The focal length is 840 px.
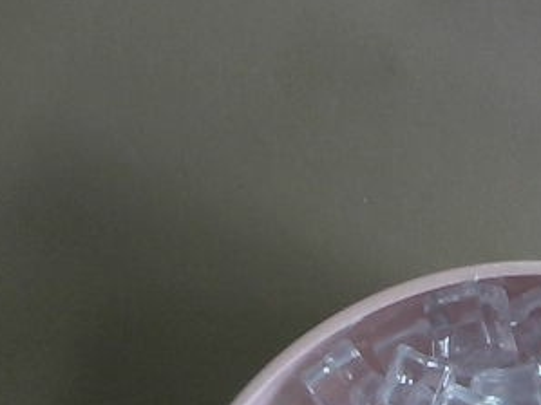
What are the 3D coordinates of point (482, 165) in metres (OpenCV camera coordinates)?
(0.078, -0.014, 0.303)

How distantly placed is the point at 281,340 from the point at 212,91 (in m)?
0.10

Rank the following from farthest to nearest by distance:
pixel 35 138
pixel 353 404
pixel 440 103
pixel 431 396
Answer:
pixel 35 138 → pixel 440 103 → pixel 353 404 → pixel 431 396

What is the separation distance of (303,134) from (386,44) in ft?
0.15

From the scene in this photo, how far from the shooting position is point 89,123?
1.053 feet

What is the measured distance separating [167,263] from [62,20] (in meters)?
0.10

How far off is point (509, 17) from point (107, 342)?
0.632ft

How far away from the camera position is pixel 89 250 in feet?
1.07

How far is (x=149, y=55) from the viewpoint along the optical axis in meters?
0.32

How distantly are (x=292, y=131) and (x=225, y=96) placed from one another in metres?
0.03

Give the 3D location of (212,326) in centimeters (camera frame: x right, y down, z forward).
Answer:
(-2.1, 4.6, 32.3)

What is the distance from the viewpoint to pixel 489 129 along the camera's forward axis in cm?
30.1

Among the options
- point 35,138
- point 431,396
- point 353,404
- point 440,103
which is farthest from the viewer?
point 35,138

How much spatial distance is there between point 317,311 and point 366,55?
9.8 centimetres

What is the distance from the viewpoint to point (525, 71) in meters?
0.30

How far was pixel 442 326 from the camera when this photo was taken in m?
0.27

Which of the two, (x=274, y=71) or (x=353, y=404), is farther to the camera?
(x=274, y=71)

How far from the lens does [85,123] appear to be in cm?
32.1

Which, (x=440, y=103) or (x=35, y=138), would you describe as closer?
(x=440, y=103)

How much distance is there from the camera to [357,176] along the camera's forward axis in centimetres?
31.0

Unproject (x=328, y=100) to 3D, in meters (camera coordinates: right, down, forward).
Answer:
(0.021, -0.038, 0.308)

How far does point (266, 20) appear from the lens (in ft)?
1.01
